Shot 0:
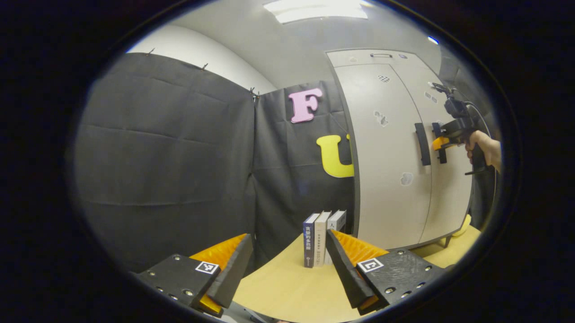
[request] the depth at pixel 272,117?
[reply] 111.2 cm or so.
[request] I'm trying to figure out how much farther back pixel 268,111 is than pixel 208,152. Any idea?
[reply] The gap is 40.7 cm.
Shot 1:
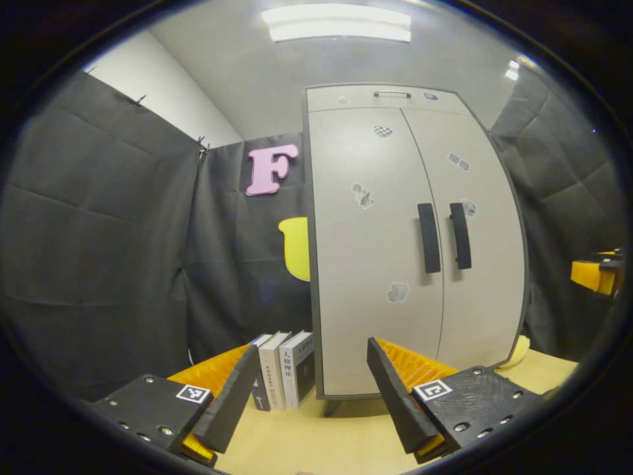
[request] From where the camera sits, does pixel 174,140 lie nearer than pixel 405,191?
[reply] No.
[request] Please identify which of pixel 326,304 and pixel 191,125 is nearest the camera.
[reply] Pretty sure it's pixel 326,304.
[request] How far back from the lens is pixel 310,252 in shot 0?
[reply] It's about 55.5 cm away.
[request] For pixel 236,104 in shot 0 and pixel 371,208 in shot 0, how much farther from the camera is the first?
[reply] 58.6 cm farther.
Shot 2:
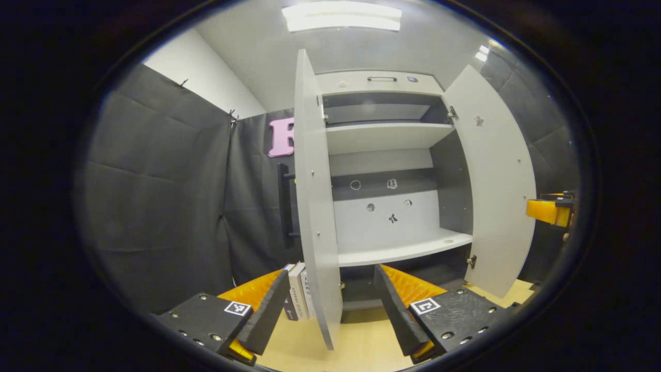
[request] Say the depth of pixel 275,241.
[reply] I'd say 70.8 cm.
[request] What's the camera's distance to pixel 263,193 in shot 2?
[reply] The camera is 74.3 cm from pixel 263,193 in shot 2.
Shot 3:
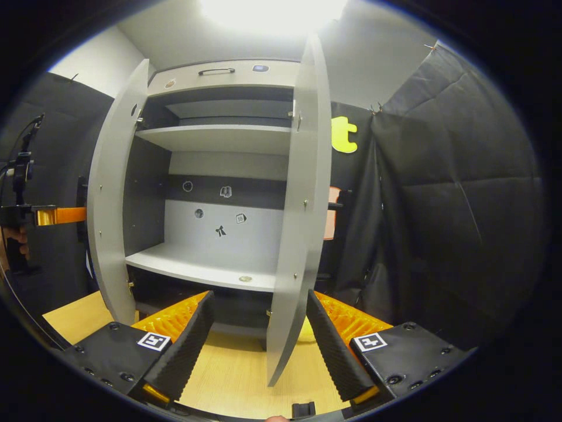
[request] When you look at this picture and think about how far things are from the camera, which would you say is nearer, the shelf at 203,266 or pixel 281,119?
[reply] The closer one is the shelf at 203,266.
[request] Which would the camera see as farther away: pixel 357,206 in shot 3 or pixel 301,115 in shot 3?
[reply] Pixel 357,206 in shot 3, it's more distant.
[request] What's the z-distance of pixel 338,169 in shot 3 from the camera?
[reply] Depth: 103.8 cm.
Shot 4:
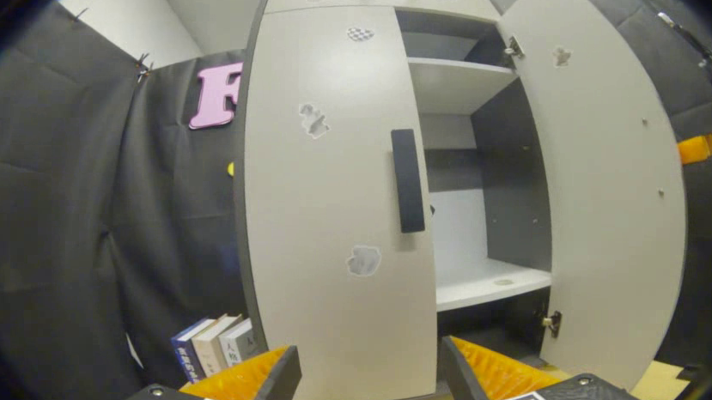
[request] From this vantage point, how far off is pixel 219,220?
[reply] It's 85.6 cm away.
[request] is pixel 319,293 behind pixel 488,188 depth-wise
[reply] No.
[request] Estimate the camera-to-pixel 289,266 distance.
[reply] Roughly 35.6 cm.
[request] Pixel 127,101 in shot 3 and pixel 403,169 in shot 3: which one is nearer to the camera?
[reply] Looks like pixel 127,101 in shot 3.
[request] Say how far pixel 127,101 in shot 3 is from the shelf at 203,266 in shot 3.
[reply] 62.4 cm
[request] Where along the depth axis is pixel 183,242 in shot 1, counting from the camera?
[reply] Its depth is about 90.1 cm.
